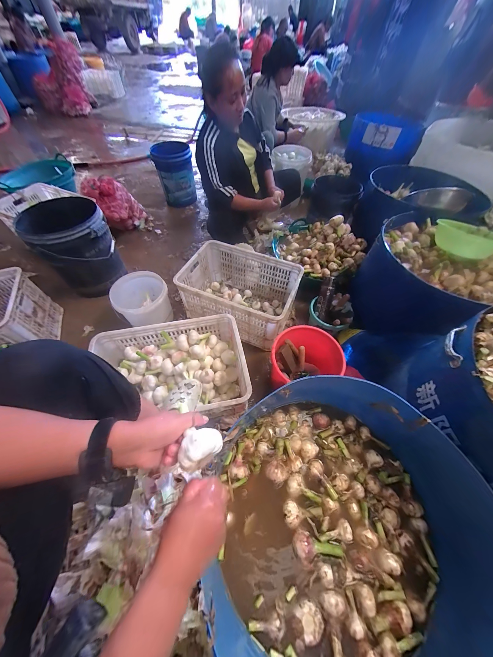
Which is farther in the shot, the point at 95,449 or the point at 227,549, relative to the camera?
the point at 227,549

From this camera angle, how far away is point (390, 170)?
133.6cm

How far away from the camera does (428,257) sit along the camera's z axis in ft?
3.086

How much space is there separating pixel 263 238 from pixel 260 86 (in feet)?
3.641

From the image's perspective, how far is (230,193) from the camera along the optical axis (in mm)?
1185

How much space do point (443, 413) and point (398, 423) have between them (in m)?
0.111

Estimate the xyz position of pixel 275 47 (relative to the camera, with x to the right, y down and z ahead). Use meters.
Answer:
(0.182, -1.749, 1.354)

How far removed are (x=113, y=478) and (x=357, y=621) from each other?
67.4 cm

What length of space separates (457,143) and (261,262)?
1.452 metres

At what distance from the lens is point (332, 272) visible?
1.206 metres

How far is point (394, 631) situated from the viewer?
0.502 metres

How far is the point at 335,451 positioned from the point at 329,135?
254.3cm

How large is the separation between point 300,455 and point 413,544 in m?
0.340

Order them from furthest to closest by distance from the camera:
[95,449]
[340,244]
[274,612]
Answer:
1. [340,244]
2. [274,612]
3. [95,449]

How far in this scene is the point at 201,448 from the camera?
0.294 m

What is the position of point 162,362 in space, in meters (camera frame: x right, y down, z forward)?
(-0.330, 0.136, 0.860)

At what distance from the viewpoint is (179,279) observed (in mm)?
1003

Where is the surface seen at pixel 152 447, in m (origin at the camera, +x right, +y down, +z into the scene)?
(-0.128, 0.161, 0.295)

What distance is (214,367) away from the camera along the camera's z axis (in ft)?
2.930

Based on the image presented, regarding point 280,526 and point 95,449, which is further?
point 280,526

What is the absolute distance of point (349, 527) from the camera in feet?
1.903

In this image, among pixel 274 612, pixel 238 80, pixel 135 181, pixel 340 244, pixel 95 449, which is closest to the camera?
pixel 95 449

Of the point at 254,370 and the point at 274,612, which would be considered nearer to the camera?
the point at 274,612
